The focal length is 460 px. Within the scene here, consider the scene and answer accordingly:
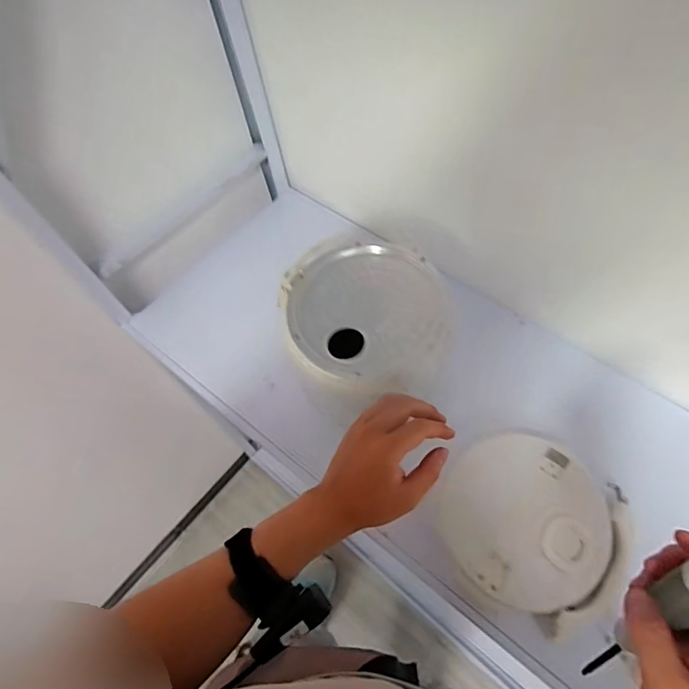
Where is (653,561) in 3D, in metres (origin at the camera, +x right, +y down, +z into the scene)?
(0.221, 0.155, 0.313)

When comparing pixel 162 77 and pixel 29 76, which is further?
pixel 162 77

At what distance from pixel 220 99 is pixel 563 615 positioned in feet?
2.81

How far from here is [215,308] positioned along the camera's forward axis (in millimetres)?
934

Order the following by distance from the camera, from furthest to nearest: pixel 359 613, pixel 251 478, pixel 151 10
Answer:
pixel 251 478
pixel 359 613
pixel 151 10

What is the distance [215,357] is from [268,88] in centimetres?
50.8

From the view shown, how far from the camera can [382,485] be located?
41.3 centimetres

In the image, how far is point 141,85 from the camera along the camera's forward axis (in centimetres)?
64.8

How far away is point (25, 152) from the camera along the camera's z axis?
22.04 inches

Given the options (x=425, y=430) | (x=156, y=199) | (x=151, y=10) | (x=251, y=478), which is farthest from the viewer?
(x=251, y=478)

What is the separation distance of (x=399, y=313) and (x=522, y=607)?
1.201 feet

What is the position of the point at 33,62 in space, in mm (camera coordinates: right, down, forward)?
(-330, -303, 523)

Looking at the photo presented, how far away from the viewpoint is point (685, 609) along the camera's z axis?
0.900 feet

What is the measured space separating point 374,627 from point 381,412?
49.55 inches

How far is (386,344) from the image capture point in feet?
1.69

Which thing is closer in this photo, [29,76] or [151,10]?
[29,76]

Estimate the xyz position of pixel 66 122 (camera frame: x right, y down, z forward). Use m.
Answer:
(-0.333, -0.271, 0.589)

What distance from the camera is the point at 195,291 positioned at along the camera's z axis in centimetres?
89.0

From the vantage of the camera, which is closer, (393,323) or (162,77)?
(393,323)

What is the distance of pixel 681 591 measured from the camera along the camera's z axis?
0.915 feet

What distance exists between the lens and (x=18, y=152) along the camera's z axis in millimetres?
553

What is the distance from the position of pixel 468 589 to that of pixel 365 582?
1003 mm

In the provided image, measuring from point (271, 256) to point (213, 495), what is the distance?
1.00m
